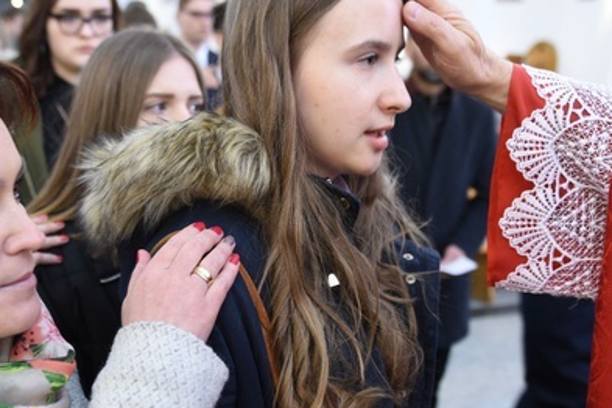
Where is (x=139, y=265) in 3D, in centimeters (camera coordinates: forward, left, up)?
(118, 25, -9)

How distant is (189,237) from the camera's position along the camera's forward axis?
1.19m

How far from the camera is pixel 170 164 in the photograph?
4.11 ft

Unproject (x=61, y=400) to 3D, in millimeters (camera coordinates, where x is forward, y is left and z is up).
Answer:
(1121, 353, -284)

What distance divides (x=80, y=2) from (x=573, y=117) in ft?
7.03

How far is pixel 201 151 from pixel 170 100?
93cm

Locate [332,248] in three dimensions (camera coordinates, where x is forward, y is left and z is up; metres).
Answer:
(1.36, -0.04, -0.08)

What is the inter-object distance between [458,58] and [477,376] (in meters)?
3.51

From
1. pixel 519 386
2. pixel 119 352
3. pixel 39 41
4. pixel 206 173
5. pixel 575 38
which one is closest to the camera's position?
pixel 119 352

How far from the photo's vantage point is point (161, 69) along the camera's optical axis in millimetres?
2111

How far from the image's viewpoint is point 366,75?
1341 mm

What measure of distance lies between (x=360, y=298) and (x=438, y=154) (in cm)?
206

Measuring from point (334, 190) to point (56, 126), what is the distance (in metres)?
1.78

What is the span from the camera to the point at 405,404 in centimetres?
144

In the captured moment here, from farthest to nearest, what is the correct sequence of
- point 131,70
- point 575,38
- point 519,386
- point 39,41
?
point 575,38 → point 519,386 → point 39,41 → point 131,70

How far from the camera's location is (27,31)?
10.1ft

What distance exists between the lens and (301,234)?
4.20 ft

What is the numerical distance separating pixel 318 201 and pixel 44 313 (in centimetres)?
50

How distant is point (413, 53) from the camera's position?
3408mm

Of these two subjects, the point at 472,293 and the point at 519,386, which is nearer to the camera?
the point at 519,386

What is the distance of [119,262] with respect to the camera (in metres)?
1.57

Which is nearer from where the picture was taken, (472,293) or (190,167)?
(190,167)

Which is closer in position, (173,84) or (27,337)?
(27,337)
